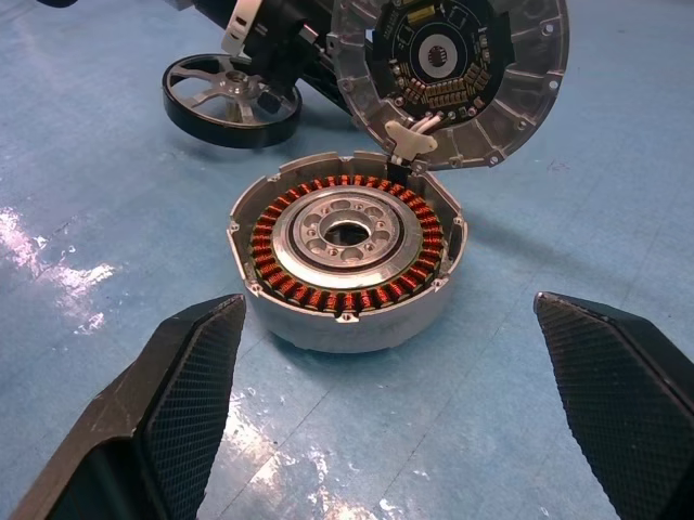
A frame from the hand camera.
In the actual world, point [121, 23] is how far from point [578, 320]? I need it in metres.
0.476 m
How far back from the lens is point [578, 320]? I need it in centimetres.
8.4 cm
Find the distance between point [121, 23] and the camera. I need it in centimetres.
40.7 cm
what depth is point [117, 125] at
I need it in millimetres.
291 mm
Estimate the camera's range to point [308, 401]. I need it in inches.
6.3 in
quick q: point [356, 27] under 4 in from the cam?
no
